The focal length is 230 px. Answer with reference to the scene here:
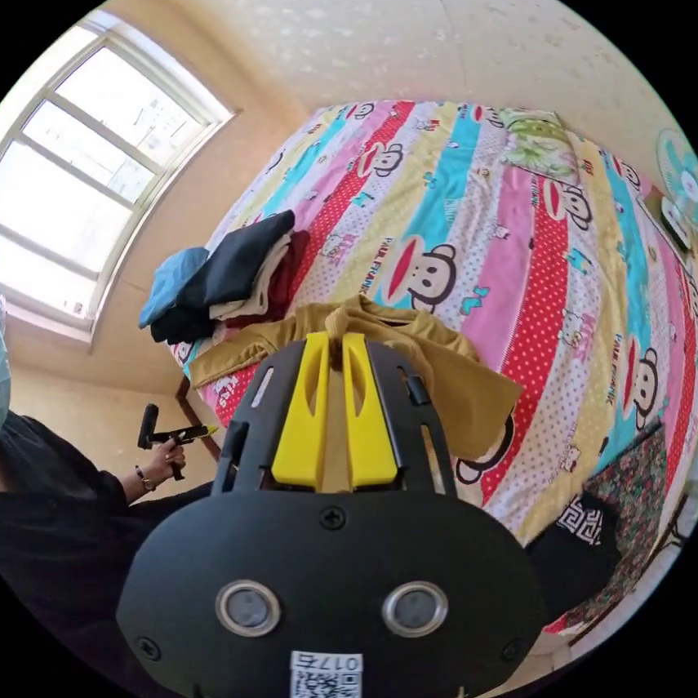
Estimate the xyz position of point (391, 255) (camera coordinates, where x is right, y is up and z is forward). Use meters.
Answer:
(0.142, 0.306, 0.707)

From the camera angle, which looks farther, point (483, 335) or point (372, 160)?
point (372, 160)

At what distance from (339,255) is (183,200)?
1.497m

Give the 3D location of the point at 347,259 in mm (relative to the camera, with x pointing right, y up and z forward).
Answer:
(-3, 314, 765)

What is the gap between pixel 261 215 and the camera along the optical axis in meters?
1.019

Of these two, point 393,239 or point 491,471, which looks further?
point 393,239

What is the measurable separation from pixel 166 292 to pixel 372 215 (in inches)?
35.49

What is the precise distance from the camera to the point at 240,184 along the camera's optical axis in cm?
148.1

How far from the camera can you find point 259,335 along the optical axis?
2.536ft

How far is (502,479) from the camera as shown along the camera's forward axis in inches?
18.41

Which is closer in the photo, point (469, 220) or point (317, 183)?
point (469, 220)

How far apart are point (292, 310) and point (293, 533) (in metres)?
0.798

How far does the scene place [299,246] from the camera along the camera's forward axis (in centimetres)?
83.5

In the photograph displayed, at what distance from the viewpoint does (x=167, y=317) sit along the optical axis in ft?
2.510

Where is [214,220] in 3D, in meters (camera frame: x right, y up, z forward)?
(-1.087, 1.048, 1.487)

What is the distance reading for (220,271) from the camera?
70.1 cm

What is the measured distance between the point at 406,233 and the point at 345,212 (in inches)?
11.11

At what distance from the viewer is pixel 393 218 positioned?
0.734m

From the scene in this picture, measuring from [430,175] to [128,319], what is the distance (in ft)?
7.296

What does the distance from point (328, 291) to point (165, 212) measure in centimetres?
156.3

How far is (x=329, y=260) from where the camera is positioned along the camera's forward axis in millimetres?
791
